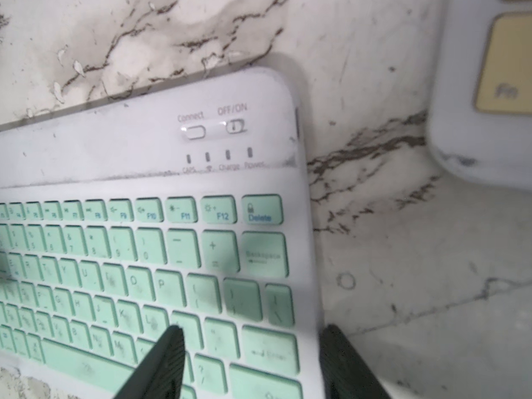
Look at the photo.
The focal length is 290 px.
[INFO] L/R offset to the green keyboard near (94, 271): 0.075 m left
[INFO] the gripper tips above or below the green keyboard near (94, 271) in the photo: below
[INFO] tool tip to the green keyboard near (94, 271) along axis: 0.040 m
